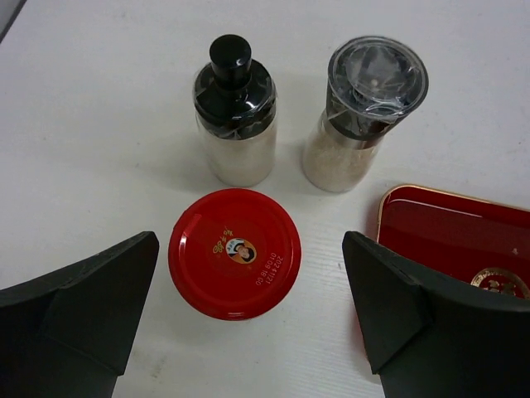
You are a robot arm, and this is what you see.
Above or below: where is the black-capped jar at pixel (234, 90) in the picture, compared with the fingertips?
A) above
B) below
A
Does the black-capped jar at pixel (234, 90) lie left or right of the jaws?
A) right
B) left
B
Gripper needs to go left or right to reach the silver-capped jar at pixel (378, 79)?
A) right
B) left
A
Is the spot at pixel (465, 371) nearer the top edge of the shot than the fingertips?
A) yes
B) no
B
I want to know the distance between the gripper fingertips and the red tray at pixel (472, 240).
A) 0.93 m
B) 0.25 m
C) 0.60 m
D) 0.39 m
B
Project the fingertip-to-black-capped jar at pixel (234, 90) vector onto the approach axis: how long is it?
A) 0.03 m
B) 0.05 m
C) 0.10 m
C
